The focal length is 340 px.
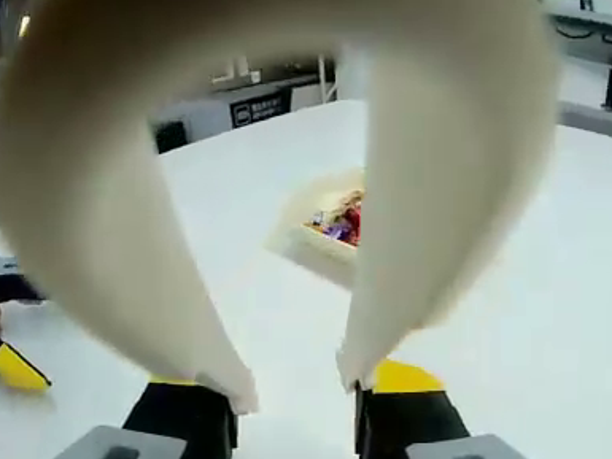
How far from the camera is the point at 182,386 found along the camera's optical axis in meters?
0.077

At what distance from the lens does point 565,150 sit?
0.544 meters

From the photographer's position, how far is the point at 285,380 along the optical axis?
194mm

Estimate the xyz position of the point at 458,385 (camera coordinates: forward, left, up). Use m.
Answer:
(0.174, -0.093, -0.096)

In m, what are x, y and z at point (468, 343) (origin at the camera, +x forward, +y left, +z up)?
(0.201, -0.110, -0.079)

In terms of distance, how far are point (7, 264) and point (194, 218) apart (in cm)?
23.5

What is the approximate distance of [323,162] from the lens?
54.5cm

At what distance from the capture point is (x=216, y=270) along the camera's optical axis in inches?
11.88

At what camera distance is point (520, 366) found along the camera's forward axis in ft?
0.570

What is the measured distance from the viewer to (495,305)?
22.6 cm

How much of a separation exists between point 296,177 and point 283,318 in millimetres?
292

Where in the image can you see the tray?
[323,234]

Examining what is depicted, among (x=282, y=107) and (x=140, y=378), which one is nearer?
(x=140, y=378)

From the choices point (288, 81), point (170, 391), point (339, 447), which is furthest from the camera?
point (288, 81)

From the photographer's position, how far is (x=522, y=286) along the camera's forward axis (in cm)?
23.9

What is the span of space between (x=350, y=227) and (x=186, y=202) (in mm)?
256

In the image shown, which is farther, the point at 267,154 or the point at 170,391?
the point at 267,154

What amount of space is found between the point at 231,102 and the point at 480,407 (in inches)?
88.20
